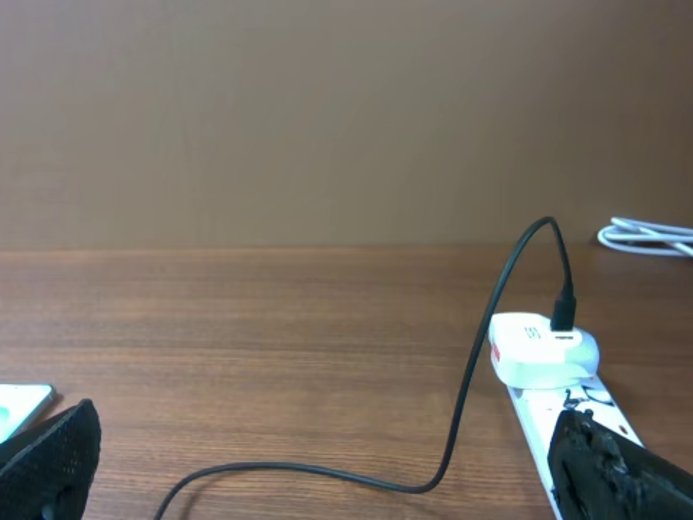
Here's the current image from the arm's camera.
Depth estimate for the phone, please. Give it in centimetres. Number only.
Answer: 36.6
Left or right: where is the phone relative to the jaws?
Answer: left
